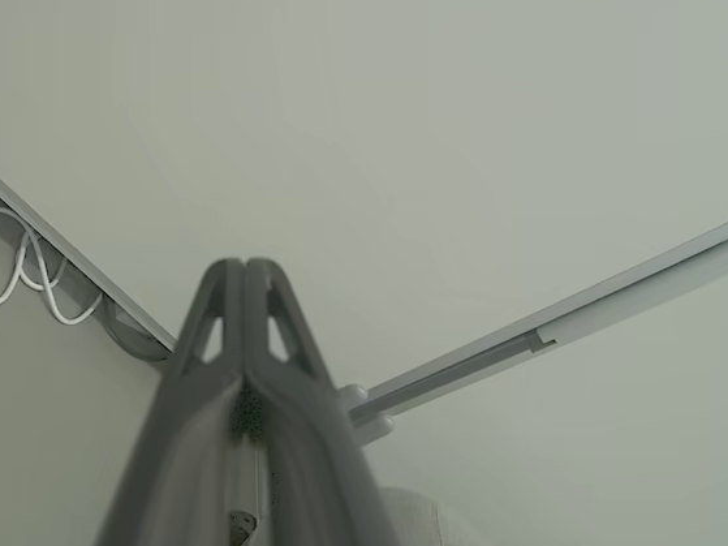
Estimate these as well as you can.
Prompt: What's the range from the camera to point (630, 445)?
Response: around 42.9 inches

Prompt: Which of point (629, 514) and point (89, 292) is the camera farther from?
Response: point (629, 514)

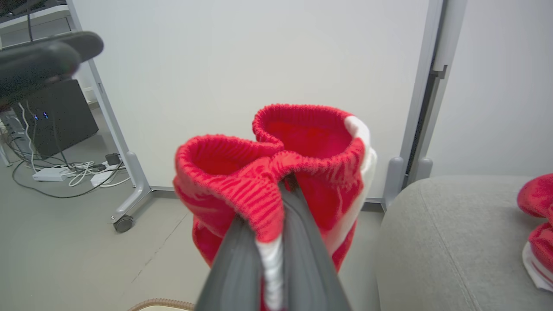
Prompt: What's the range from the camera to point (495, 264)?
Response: around 8.6 inches

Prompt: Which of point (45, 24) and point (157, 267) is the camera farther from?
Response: point (45, 24)

